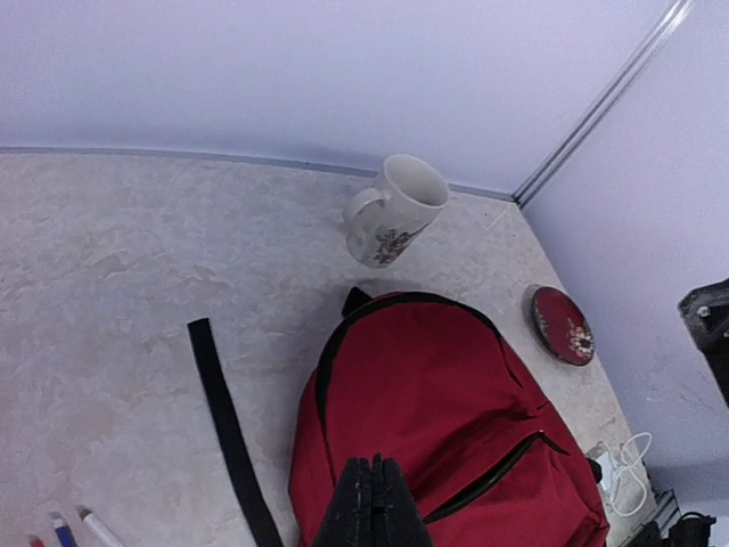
> Report the depth value at the surface at (488, 342). Use cm. Roughly is fine.
48
> Report the depth value at the surface at (531, 157). Use cm. Roughly is fine.
80
> Report the depth value at the surface at (204, 337). Use cm. Roughly is fine.
39
